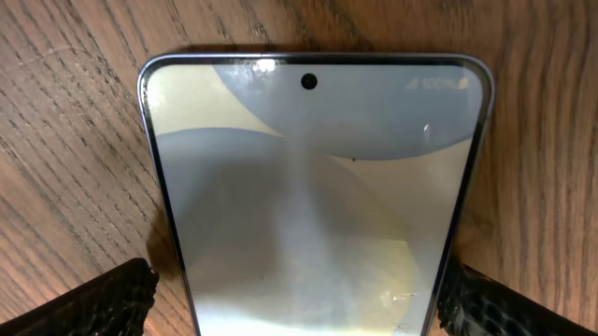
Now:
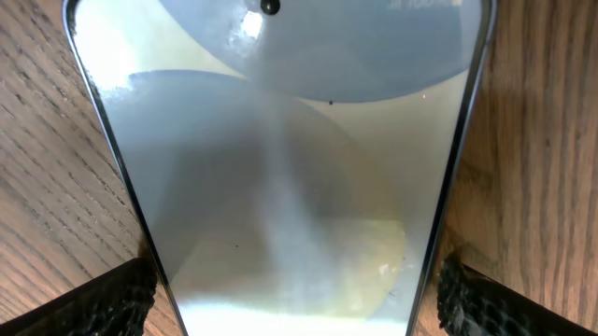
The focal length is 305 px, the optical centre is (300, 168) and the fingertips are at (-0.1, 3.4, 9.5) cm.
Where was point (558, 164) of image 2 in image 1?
[552, 215]
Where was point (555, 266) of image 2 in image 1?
[553, 306]
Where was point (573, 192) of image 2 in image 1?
[567, 240]
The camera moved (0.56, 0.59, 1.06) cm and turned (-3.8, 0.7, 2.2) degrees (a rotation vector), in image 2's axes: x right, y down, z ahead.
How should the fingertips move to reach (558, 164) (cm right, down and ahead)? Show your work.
Same point in image 1: (552, 215)
Lens distortion: small
Corrected for the turn = (552, 215) rotated by (3.8, -0.7, -2.2) degrees = (545, 185)
Parallax in y = 185 - 164 = 21 px
Pixels from centre = 185 - 168 = 17 px
Depth = (focal length * move down - pixels from centre * move ahead) / parallax = (305 * 0.59 - 17 * 1.06) / 21 = (179.95 - 18.02) / 21 = 161.93 / 21 = 7.7 cm
Right of the camera = (x - centre x) * depth / focal length = (558 - 300) * 7.7 / 305 = 6.5 cm
Down from the camera = (y - centre y) * depth / focal length = (164 - 168) * 7.7 / 305 = -0.1 cm
From the fingertips = (right, down, depth) - fingertips = (6.5, -0.1, 7.7) - (-0.1, 3.4, 9.5) = (6.6, -3.5, -1.8) cm
Would closing now pinch that exact spot? no
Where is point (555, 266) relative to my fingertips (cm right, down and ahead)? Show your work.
Same point in image 1: (553, 306)
Lens distortion: small
Corrected for the turn = (553, 306) rotated by (3.8, -0.7, -2.2) degrees = (545, 272)
Parallax in x = 545 - 555 = -10 px
Pixels from centre = 545 - 300 = 245 px
Depth = (focal length * move right - pixels from centre * move ahead) / parallax = (305 * 0.56 - 245 * 1.06) / (-10) = (170.8 - 259.7) / (-10) = -88.9 / (-10) = 8.9 cm
Right of the camera ~ 7.6 cm
Down from the camera ~ 2.9 cm
From the fingertips = (right, down, depth) - fingertips = (7.6, 2.9, 8.9) - (-0.1, 3.4, 9.5) = (7.7, -0.5, -0.6) cm
Would closing now pinch that exact spot? no
